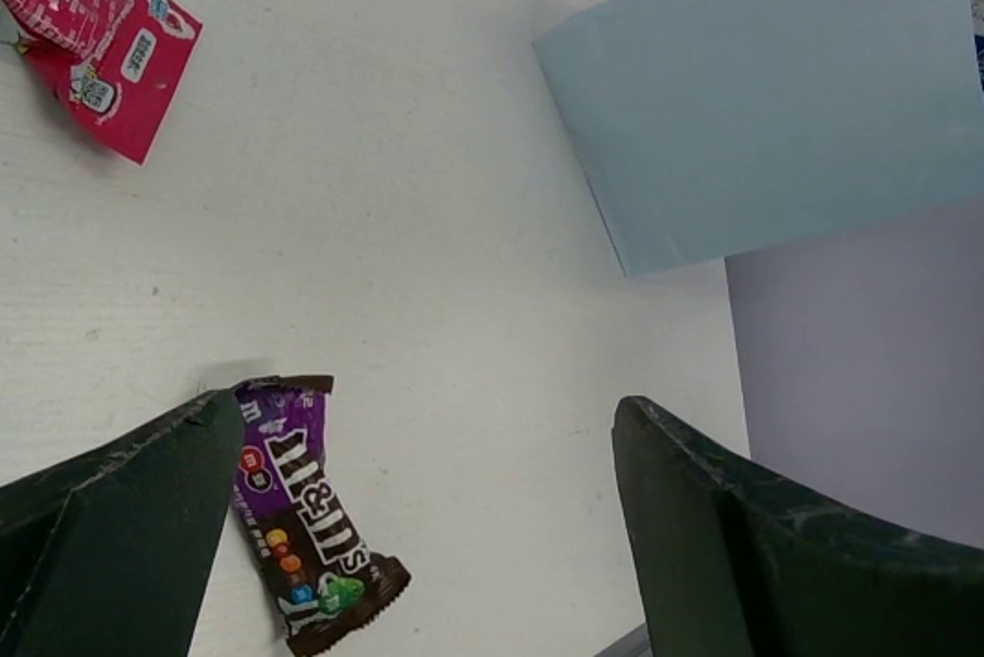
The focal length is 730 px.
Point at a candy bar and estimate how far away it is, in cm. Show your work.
Pixel: (302, 516)
Endpoints: (257, 379), (356, 628)
Span in the image = √((356 − 257)² + (628 − 379)²) = 268 px
Real span ≈ 12.0 cm
Distance = focal length × real span ÷ span in the image = 730 × 12.0 ÷ 268 = 32.7 cm
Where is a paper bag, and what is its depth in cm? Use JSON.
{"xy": [777, 85], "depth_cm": 47.7}
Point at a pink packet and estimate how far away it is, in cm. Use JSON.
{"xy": [68, 19], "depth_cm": 25.7}
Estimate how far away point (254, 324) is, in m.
0.33
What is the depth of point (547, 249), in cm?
52.5
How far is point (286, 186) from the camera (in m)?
0.35
